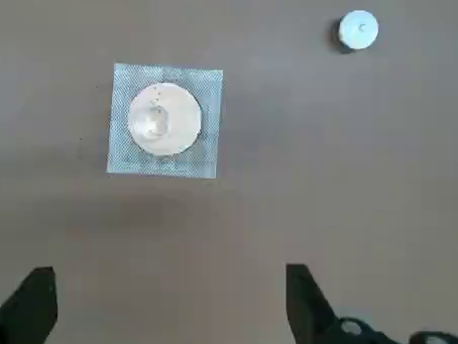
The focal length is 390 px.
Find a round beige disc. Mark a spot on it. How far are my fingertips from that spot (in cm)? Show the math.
Where the fingertips would meet: pixel (174, 267), depth ≈ 15.6 cm
Round beige disc: pixel (164, 118), depth ≈ 43.9 cm
Ahead = object depth − fingertip depth = 43.9 − 15.6 = 28.3 cm
Right of the fingertips ≈ -2.6 cm
Down from the fingertips ≈ -6.8 cm
Total distance = √(ahead² + right² + down²) = √(28.3² + (-2.6)² + (-6.8)²) = 29.2 cm
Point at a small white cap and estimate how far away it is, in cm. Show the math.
Pixel: (359, 25)
Edges: (358, 10), (358, 49)
Apparent size = 49 − 10 = 39 px
True size ≈ 5.3 cm
Depth = focal length × true size ÷ apparent size = 390 × 5.3 ÷ 39 = 53.0 cm
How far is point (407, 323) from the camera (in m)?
0.576
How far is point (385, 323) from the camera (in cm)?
57.7
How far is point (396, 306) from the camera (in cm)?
57.5
